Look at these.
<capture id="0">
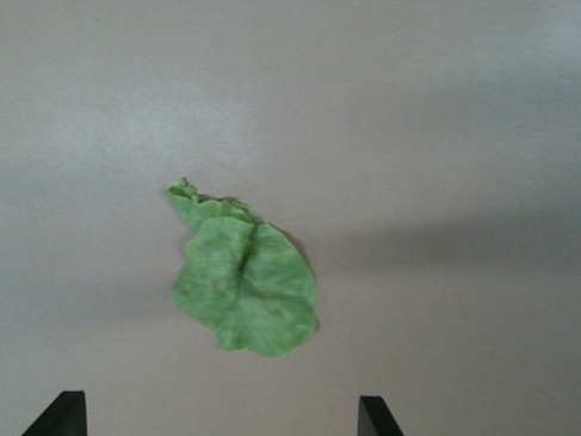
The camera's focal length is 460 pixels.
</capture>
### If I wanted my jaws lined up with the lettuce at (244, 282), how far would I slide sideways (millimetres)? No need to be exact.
right: 5 mm

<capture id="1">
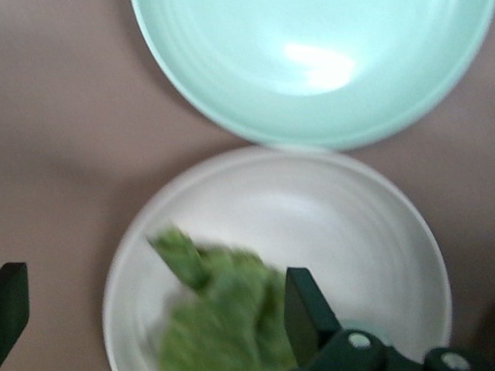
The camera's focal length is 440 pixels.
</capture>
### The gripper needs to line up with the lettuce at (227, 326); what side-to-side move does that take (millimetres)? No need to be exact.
right: 34 mm

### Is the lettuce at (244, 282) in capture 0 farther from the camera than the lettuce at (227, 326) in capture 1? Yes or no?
yes

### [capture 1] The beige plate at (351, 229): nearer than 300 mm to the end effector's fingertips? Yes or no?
yes

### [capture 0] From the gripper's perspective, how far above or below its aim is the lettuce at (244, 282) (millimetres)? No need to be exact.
up: 19 mm

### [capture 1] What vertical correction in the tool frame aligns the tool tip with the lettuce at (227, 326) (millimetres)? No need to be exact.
down: 61 mm

